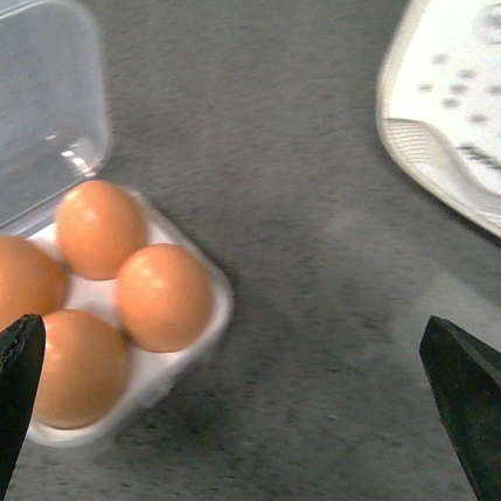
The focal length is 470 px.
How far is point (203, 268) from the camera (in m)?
0.200
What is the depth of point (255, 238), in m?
0.270
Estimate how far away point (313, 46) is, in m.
0.396
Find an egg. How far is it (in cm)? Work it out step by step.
Position in the image: (99, 221)
Edges: (66, 261), (129, 193)
Apparent size = √((129 - 66)² + (261 - 193)²) = 93 px
True size ≈ 4.3 cm
Distance from the camera = focal length · true size / apparent size = 470 · 4.3 / 93 = 21.7 cm
